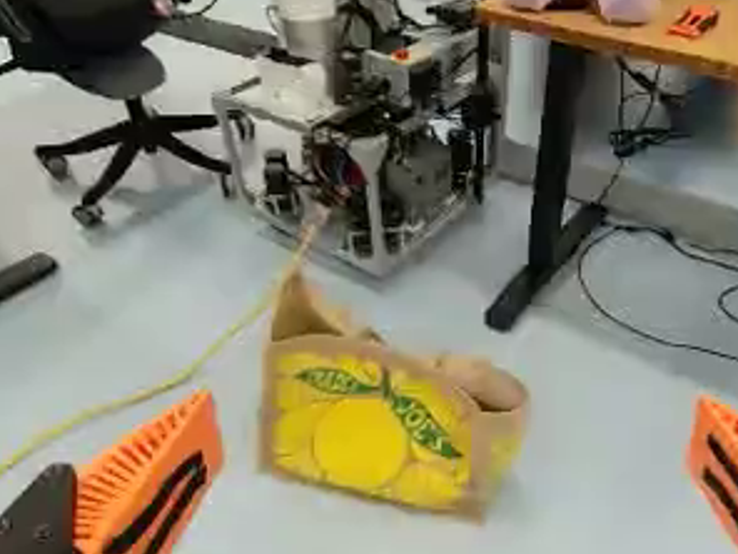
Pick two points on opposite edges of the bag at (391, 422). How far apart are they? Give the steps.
Real size ≈ 42.6 cm
Edges: (264, 364), (502, 474)
Size in pixels = sqrt((502 - 264)^2 + (474 - 364)^2) = 262 px
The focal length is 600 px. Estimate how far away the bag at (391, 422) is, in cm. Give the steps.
Distance = focal length * real size / size in pixels = 600 * 42.6 / 262 = 97.6 cm
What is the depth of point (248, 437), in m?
1.164
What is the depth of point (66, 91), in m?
2.375
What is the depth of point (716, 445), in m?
0.166
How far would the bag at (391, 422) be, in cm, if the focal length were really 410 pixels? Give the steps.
Distance = focal length * real size / size in pixels = 410 * 42.6 / 262 = 66.7 cm
